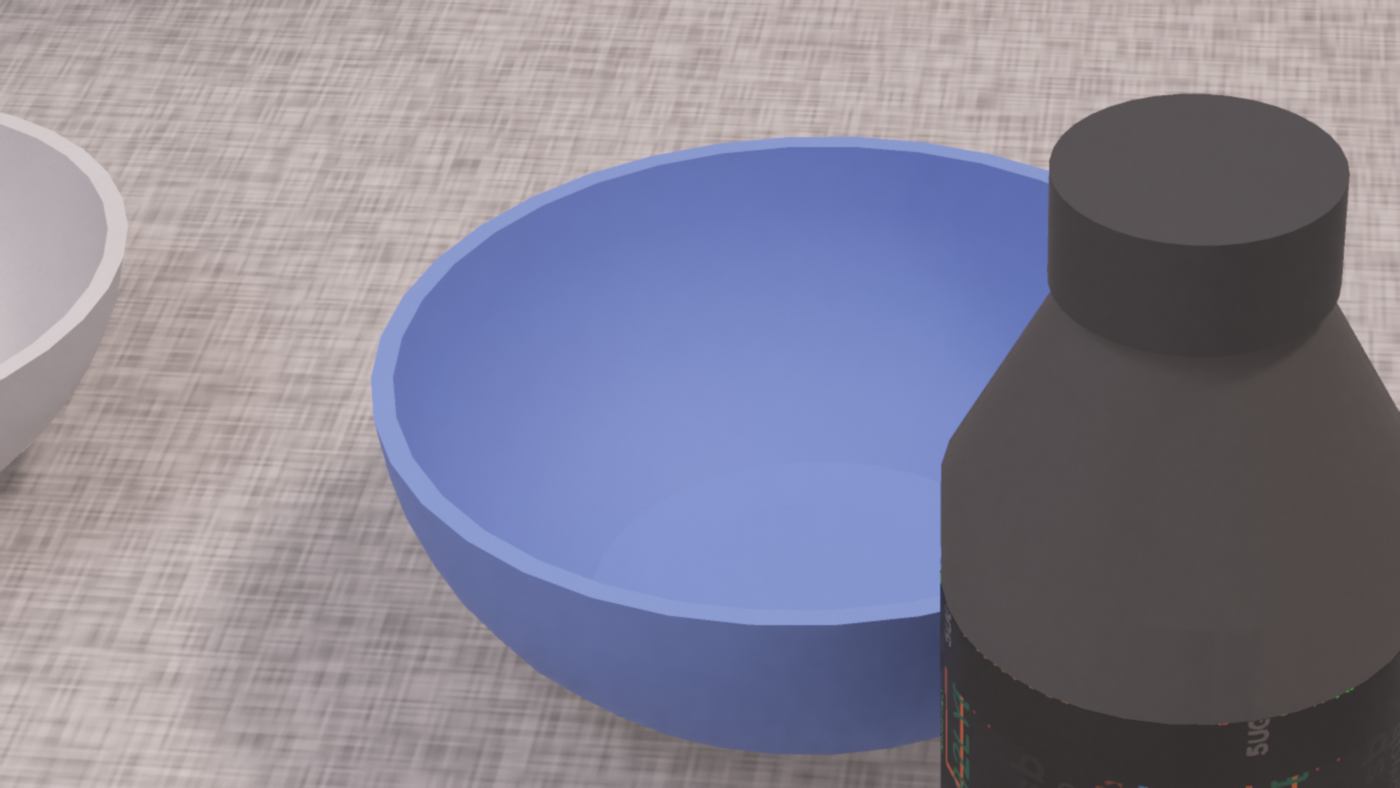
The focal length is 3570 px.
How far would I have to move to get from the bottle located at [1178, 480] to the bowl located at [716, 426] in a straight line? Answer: 18 centimetres
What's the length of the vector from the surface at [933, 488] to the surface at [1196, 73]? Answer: 14 centimetres
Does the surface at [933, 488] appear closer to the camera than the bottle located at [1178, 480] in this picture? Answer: No
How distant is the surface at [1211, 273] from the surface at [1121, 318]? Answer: 1 centimetre
